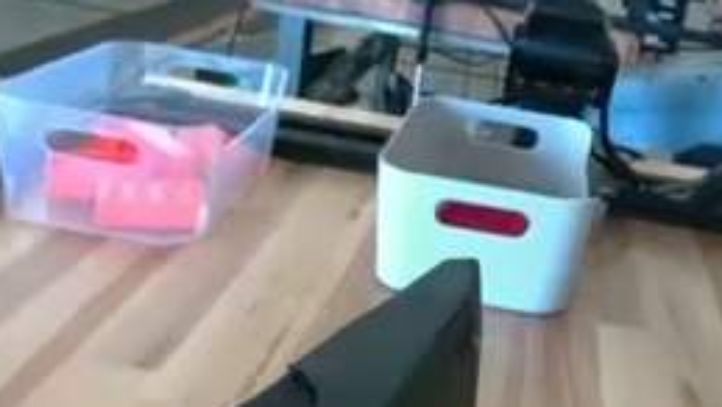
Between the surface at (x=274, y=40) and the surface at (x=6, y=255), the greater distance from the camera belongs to the surface at (x=274, y=40).
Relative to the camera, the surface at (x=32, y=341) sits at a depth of 49.4cm.
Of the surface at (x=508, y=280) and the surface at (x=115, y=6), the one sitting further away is the surface at (x=115, y=6).
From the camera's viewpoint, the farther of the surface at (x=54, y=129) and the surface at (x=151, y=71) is the surface at (x=151, y=71).
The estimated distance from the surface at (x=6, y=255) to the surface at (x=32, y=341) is 10.2cm.
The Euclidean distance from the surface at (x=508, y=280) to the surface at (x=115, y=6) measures 416.7cm.
